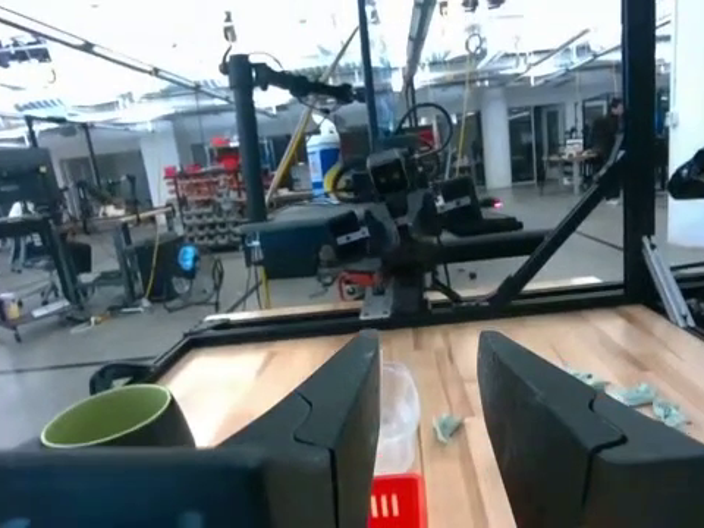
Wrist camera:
How far ahead of the fingertips, along the approach axis, is the dark green cup @ column 129, row 417? (in inches) Digits only.
7.7
Determine, in the wrist camera frame, whether the TCP must shift up or down to point straight at the dark green cup @ column 129, row 417.
down
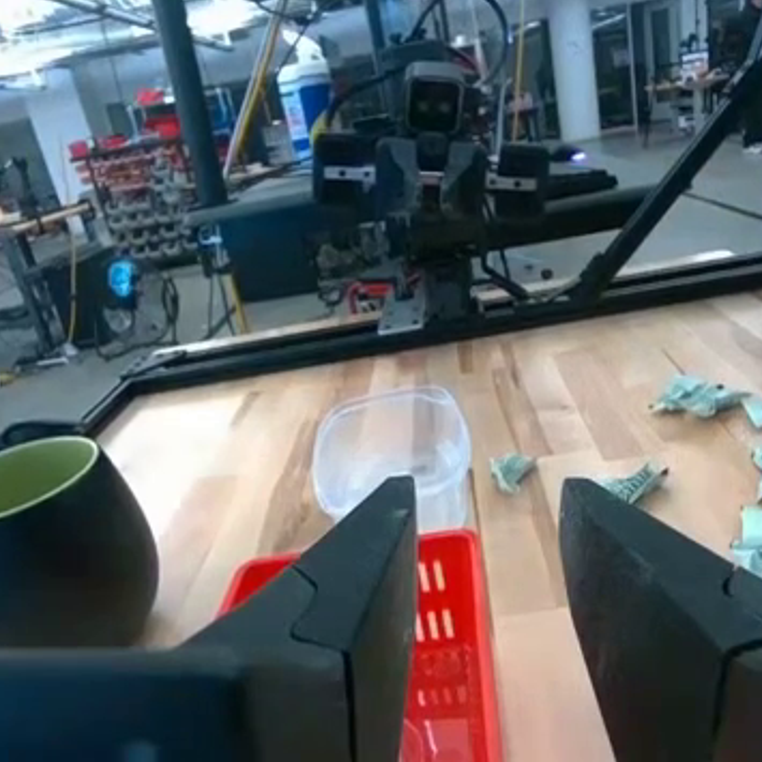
How far ahead of the fingertips, along the approach axis, is the red basket @ column 451, row 735? (in inches) Digits only.
3.4
Determine, in the wrist camera frame, whether the TCP must shift up or down to point straight at the cup @ column 31, row 539.
down
